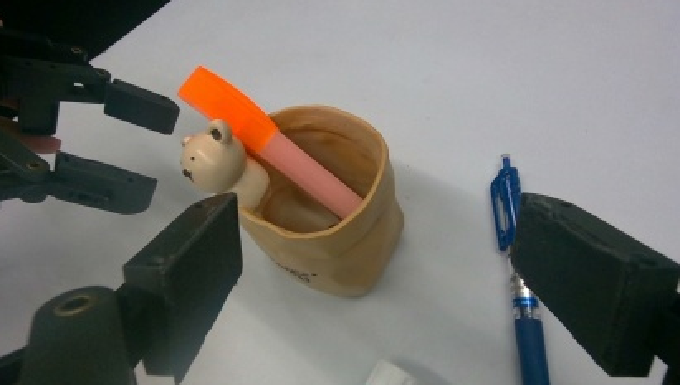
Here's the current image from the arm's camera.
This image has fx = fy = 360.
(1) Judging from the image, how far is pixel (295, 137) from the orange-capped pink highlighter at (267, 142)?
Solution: Approximately 3.4 cm.
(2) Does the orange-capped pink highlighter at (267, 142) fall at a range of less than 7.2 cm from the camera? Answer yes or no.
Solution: No.
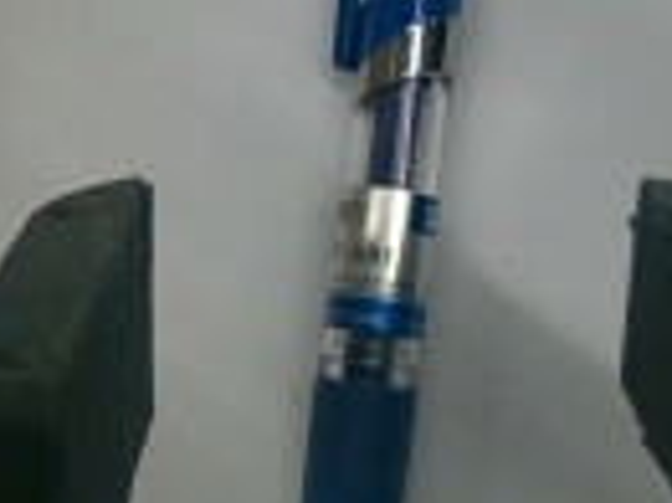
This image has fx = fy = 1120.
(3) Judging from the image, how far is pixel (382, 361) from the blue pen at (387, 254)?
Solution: Approximately 1.2 cm.
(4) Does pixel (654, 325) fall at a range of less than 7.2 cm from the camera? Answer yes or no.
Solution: No.
